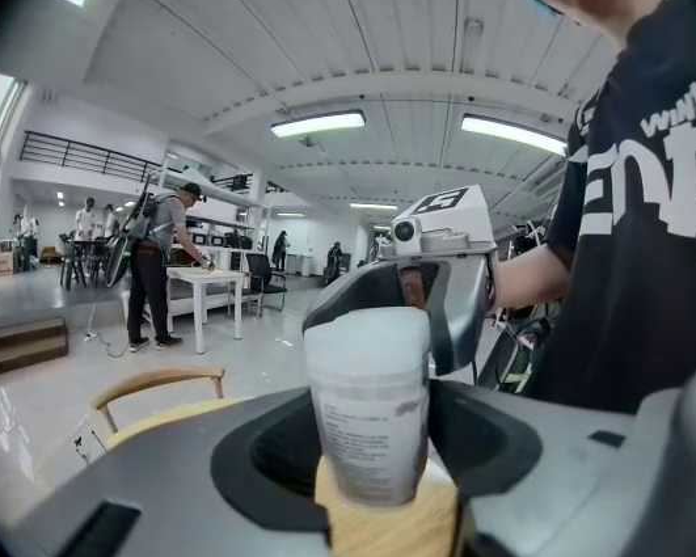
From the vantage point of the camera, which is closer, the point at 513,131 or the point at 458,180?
the point at 513,131

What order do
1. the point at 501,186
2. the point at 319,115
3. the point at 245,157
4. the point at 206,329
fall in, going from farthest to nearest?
the point at 245,157 > the point at 501,186 > the point at 206,329 > the point at 319,115

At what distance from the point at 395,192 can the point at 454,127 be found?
269.8 cm

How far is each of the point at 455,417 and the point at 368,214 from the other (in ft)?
18.934

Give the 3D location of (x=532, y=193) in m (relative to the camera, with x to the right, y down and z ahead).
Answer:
(3.318, -1.638, 2.572)

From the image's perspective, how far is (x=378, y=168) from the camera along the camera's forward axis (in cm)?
352.2

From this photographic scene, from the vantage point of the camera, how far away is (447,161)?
2.788 m

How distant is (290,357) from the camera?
78.00 inches

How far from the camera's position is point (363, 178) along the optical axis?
417.6 cm

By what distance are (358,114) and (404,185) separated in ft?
8.900

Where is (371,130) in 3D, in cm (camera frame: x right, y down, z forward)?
(28.2, -211.2, 244.9)

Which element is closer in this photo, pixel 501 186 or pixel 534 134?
pixel 534 134

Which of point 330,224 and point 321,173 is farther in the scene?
point 330,224

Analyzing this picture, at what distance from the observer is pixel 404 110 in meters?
1.919

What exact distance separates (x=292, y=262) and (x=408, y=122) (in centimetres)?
430.8

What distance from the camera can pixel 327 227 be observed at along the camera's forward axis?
5.456m

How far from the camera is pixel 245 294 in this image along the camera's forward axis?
2.932m

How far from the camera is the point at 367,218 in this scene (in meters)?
5.551

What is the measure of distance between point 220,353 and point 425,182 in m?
4.492

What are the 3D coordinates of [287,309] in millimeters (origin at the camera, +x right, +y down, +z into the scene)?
(-1135, 582, 3655)

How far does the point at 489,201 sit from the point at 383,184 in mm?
2555

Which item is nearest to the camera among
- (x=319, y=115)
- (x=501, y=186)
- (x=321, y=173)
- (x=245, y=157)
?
(x=319, y=115)

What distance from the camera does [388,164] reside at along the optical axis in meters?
3.357
